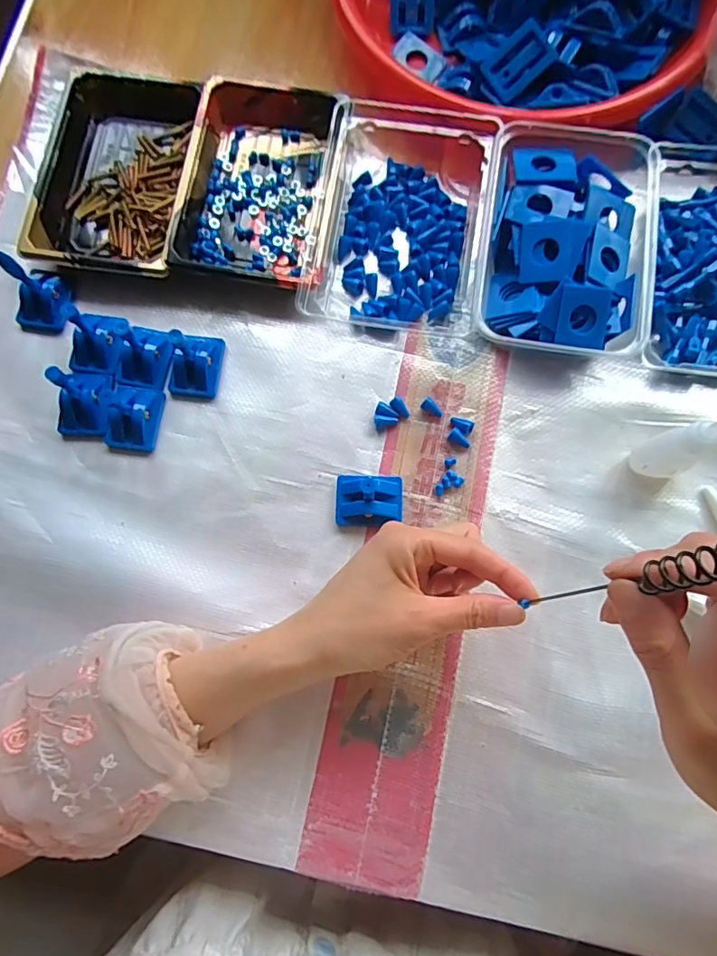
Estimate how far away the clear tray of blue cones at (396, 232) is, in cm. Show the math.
Edge pixels: (417, 109), (382, 331)
Actual span ≈ 16.2 cm
Span in pixels = √((417 - 382)² + (331 - 109)²) = 225 px
Focal length ≈ 520 px
Depth = focal length · actual span / span in pixels = 520 · 16.2 / 225 = 37.4 cm
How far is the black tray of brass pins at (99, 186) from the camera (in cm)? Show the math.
Edge pixels: (127, 75), (89, 268)
Actual span ≈ 14.7 cm
Span in pixels = √((127 - 89)² + (268 - 75)²) = 197 px
Depth = focal length · actual span / span in pixels = 520 · 14.7 / 197 = 38.8 cm
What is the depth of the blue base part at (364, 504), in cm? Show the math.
Edge pixels: (335, 501), (402, 501)
Actual span ≈ 4.4 cm
Span in pixels = 402 - 335 = 67 px
Depth = focal length · actual span / span in pixels = 520 · 4.4 / 67 = 34.1 cm
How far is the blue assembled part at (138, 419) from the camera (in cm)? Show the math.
Edge pixels: (139, 387), (128, 453)
Actual span ≈ 4.5 cm
Span in pixels = √((139 - 128)² + (453 - 387)²) = 67 px
Depth = focal length · actual span / span in pixels = 520 · 4.5 / 67 = 34.9 cm
